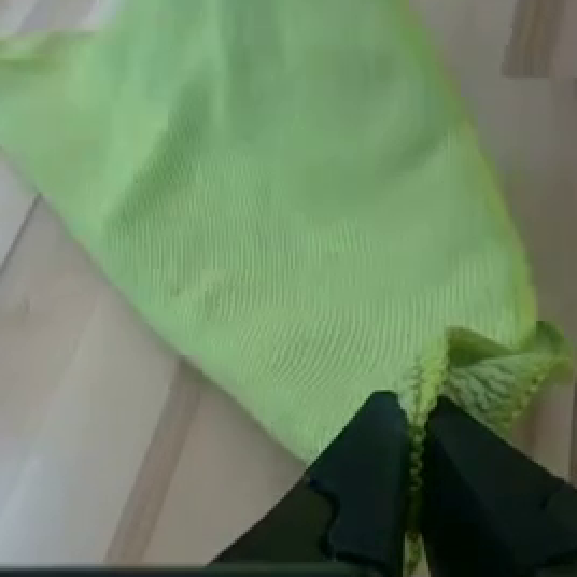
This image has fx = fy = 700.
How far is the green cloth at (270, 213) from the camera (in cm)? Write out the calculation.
Real size ≈ 13.3 cm
Edges: (143, 313), (447, 76)
Size in the image = √((447 - 143)² + (313 - 76)²) = 385 px
Depth = focal length × real size / size in the image = 700 × 13.3 / 385 = 24.2 cm
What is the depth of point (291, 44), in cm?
25.8
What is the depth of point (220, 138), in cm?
25.8
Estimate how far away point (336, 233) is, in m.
0.230
